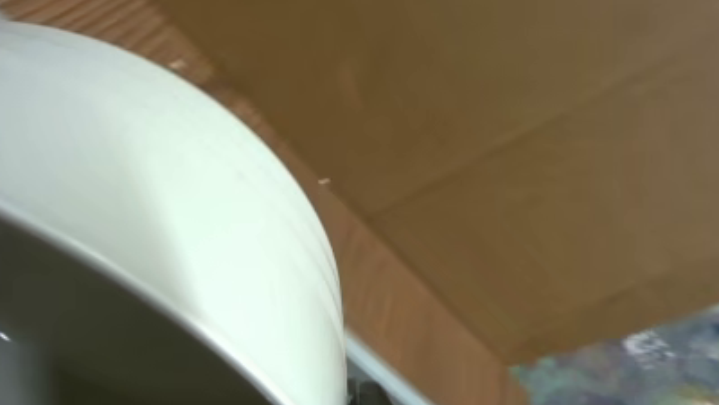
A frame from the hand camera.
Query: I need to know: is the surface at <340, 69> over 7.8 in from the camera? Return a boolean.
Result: True
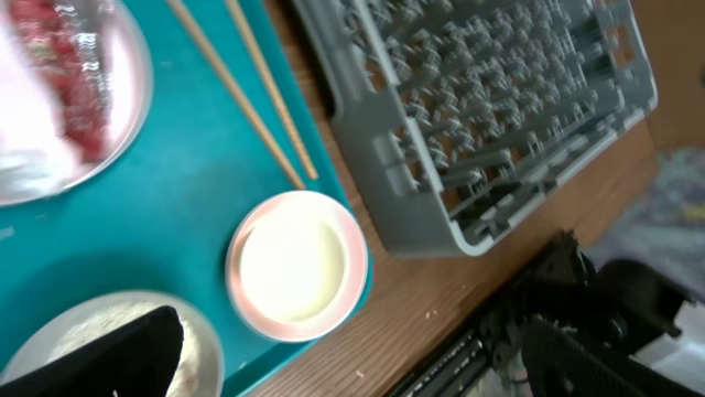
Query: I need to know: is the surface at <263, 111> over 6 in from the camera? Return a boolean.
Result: True
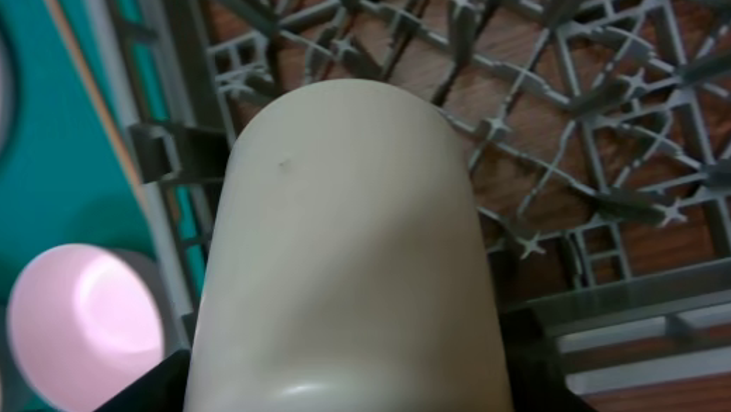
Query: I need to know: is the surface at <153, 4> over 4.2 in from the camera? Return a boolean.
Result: True
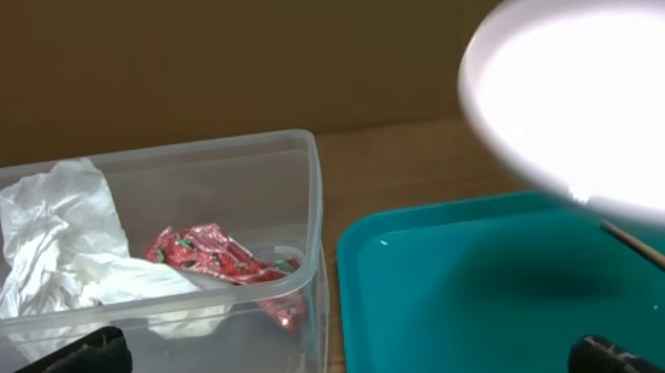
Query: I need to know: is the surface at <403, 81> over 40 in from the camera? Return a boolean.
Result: False
